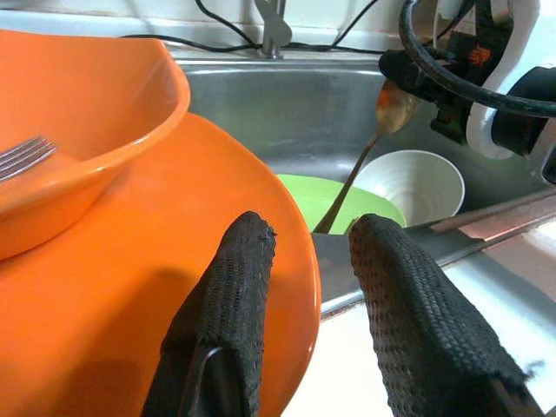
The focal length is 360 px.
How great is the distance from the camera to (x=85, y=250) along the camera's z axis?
0.464 ft

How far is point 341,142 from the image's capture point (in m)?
0.622

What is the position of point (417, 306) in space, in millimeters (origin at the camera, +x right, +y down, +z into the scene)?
(25, 18, 64)

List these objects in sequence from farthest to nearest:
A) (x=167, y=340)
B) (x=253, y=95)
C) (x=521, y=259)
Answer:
1. (x=253, y=95)
2. (x=521, y=259)
3. (x=167, y=340)

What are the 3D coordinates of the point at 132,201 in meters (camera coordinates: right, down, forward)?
(-0.073, -0.004, 0.171)

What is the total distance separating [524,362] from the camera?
15.3cm

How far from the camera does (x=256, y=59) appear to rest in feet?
1.636

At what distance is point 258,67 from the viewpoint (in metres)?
0.492

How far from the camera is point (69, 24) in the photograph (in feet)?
1.438

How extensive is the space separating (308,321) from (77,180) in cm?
8.4

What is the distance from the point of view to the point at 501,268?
0.650ft

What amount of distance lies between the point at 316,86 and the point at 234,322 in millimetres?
533

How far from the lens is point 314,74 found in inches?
21.10

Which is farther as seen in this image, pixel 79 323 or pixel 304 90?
pixel 304 90

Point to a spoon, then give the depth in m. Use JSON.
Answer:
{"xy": [393, 109], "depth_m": 0.238}

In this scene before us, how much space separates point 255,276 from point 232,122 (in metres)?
0.454

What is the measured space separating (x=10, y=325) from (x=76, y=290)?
0.068 feet

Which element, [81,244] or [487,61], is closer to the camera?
[81,244]
